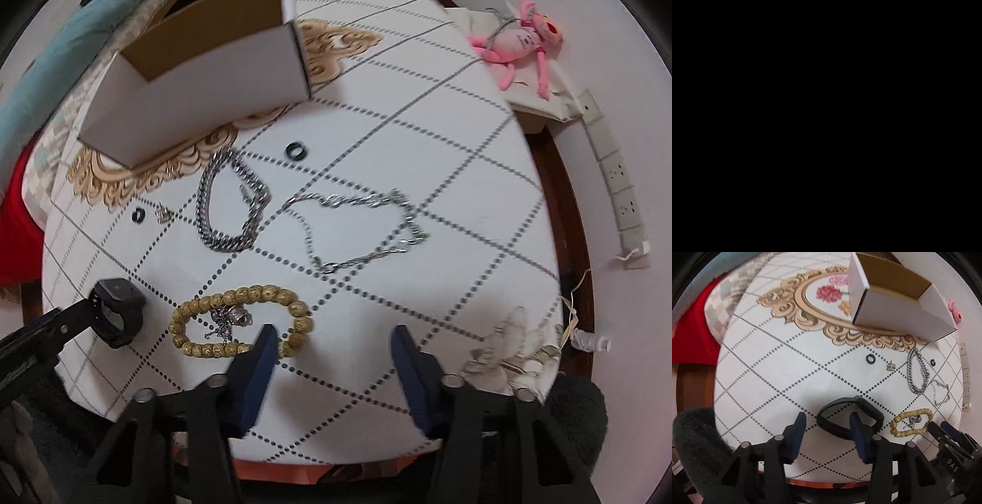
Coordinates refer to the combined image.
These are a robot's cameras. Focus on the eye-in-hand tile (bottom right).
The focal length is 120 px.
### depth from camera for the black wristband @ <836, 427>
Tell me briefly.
Roughly 13.2 cm from the viewpoint.

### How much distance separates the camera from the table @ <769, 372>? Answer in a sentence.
It's 14.3 cm away.

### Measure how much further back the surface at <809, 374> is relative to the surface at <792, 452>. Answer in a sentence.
The surface at <809, 374> is farther by 7.7 cm.

